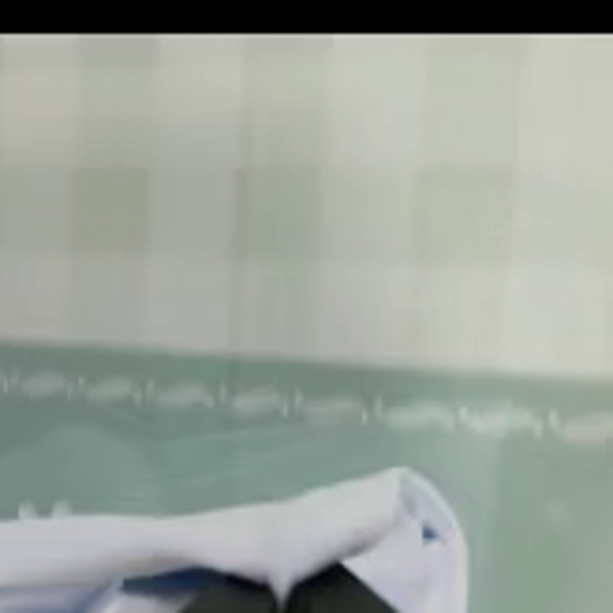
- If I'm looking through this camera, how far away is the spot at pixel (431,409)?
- approximately 0.353 m
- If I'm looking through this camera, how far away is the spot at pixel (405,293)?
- approximately 0.360 m
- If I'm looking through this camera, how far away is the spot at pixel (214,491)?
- approximately 0.375 m
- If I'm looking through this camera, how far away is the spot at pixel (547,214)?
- approximately 0.349 m
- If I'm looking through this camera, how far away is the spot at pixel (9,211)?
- approximately 0.407 m
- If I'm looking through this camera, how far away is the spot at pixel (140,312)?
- approximately 0.389 m
